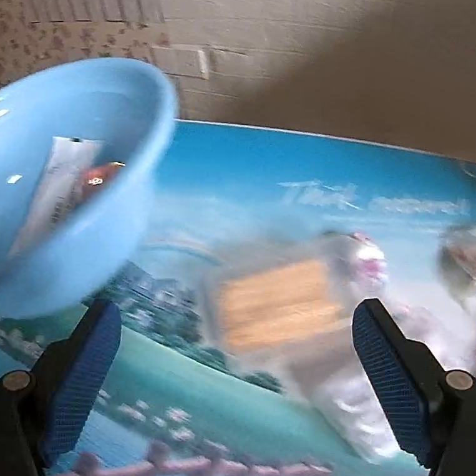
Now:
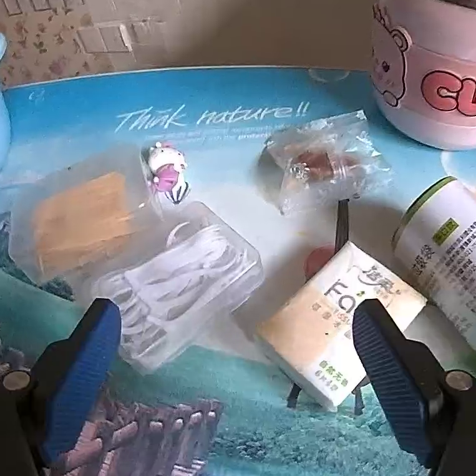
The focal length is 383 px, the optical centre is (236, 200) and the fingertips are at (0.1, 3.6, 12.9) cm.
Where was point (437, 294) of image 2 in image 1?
out of view
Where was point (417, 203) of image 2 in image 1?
out of view
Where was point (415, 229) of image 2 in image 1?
out of view
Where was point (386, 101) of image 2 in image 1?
out of view
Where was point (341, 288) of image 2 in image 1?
out of view
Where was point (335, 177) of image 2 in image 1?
out of view
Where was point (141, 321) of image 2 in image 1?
[385, 421]
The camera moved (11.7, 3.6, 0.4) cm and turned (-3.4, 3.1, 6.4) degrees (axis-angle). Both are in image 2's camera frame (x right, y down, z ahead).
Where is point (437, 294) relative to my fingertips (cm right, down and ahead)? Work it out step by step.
In image 1: out of view, so can't triangulate
Estimated depth ~ 14.6 cm
Right of the camera ~ 8.7 cm
Down from the camera ~ 4.1 cm
From the fingertips = (right, down, depth) - fingertips = (8.7, 4.1, 14.6) - (0.1, 3.6, 12.9) = (8.6, 0.5, 1.7) cm
Is that point where the fingertips would close? no
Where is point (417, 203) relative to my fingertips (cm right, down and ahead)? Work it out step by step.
In image 1: out of view, so can't triangulate
Estimated depth ~ 14.9 cm
Right of the camera ~ 7.7 cm
Down from the camera ~ 0.1 cm
From the fingertips = (right, down, depth) - fingertips = (7.7, 0.1, 14.9) - (0.1, 3.6, 12.9) = (7.6, -3.5, 2.0) cm
Is that point where the fingertips would close? no
